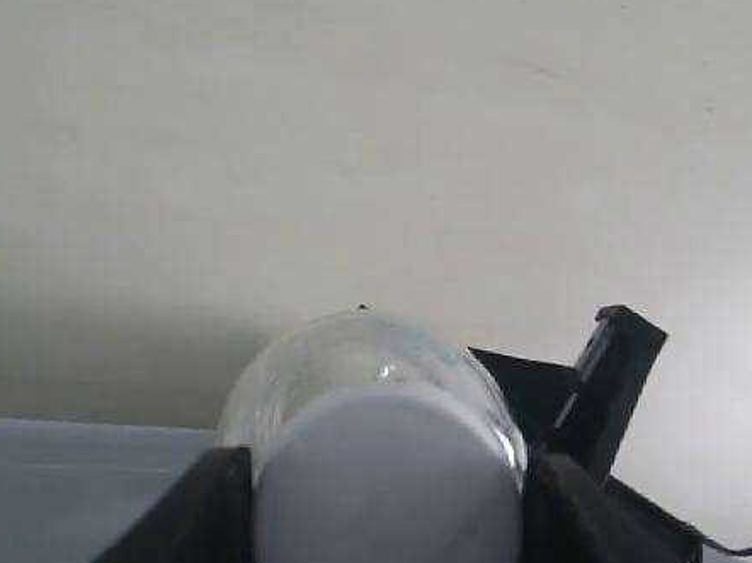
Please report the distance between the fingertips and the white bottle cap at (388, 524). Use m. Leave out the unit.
0.021
